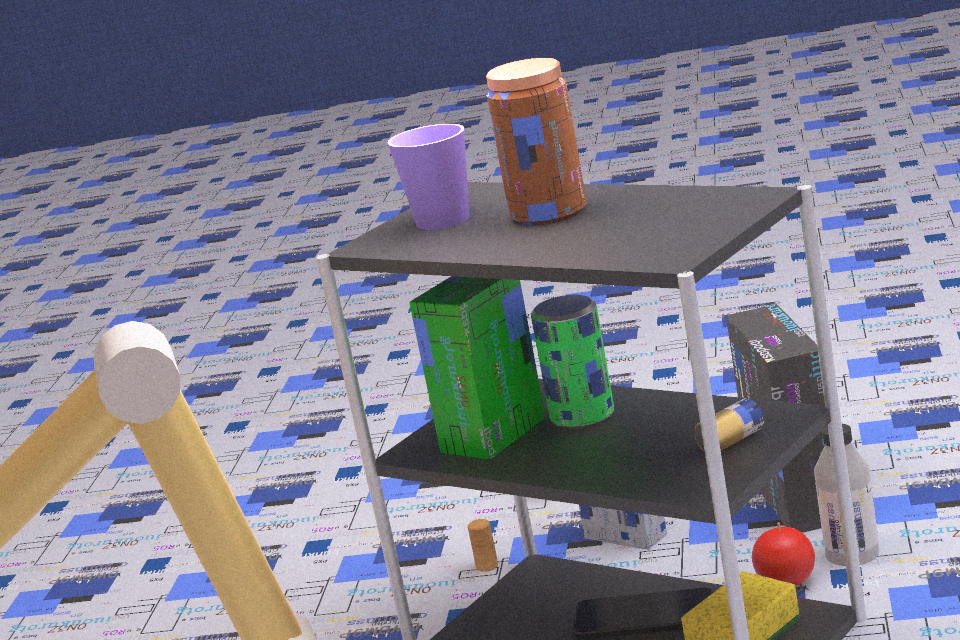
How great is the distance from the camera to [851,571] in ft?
5.95

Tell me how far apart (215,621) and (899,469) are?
0.81 metres

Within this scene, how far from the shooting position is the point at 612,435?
1791mm

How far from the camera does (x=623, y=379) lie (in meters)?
2.54

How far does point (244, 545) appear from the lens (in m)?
1.70

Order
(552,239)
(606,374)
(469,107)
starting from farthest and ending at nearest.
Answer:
1. (469,107)
2. (606,374)
3. (552,239)

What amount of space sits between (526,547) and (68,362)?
4.130ft

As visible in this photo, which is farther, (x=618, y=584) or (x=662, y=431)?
(x=618, y=584)

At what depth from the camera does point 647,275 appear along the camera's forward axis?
1545mm

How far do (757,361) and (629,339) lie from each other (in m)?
0.69

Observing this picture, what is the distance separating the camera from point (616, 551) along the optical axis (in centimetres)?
207.1

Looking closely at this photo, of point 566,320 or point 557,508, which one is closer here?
point 566,320

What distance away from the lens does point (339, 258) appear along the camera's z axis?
1.75 m

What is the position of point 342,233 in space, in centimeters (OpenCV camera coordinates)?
(-26.3, -16.6, 348.7)

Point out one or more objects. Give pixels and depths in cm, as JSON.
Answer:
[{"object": "battery", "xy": [734, 423], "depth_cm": 170.4}, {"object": "box", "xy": [477, 364], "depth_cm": 176.3}]

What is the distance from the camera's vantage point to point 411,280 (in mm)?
3137

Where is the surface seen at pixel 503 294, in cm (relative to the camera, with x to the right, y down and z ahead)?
(2.3, -2.5, 179.1)

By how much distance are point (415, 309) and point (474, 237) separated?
3.88 inches
